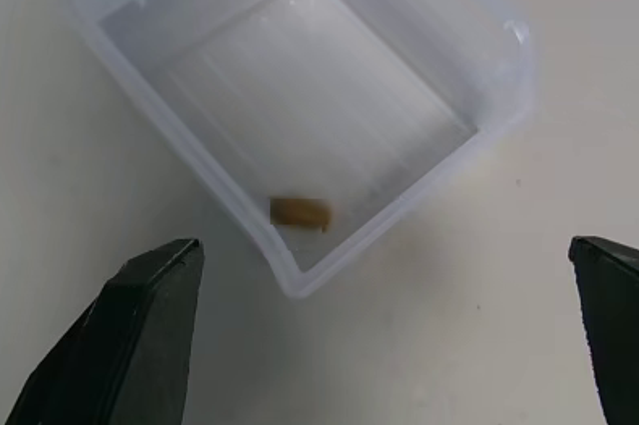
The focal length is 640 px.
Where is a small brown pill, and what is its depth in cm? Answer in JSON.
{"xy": [291, 212], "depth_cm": 21.3}
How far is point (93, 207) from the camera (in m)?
0.214
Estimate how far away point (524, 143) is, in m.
0.237
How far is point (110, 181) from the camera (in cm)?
21.8
